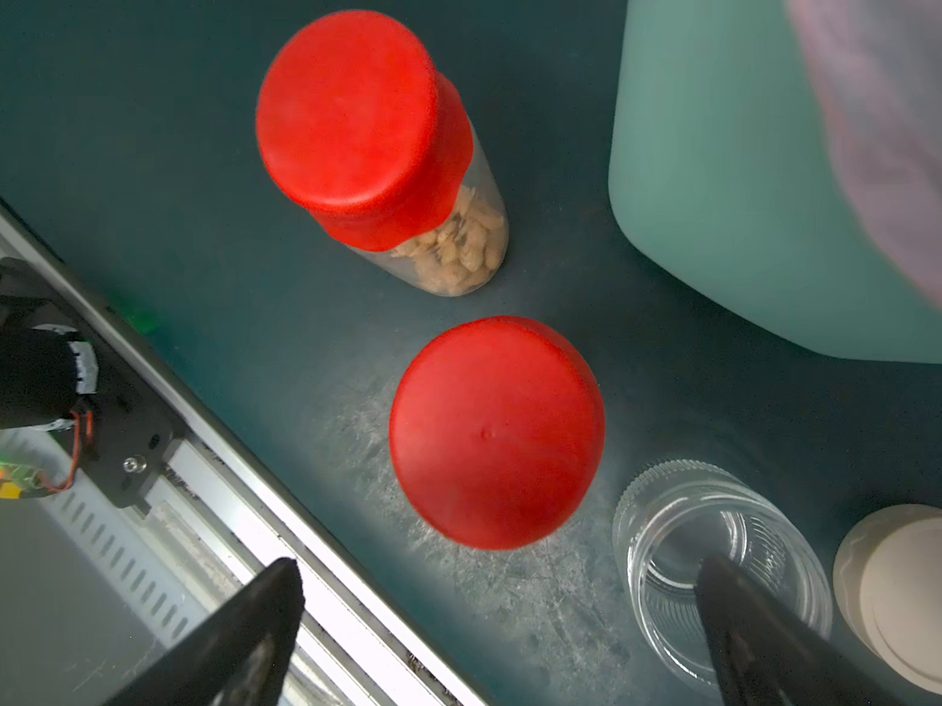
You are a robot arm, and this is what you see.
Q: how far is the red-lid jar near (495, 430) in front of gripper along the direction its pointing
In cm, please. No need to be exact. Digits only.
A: 3
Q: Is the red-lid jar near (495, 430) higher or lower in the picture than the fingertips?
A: higher
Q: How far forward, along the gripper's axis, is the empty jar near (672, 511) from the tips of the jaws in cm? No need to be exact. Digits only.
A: 7
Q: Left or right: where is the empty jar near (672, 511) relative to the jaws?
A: right
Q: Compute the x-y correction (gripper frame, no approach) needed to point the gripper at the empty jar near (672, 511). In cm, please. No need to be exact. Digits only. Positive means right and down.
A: 8, 5
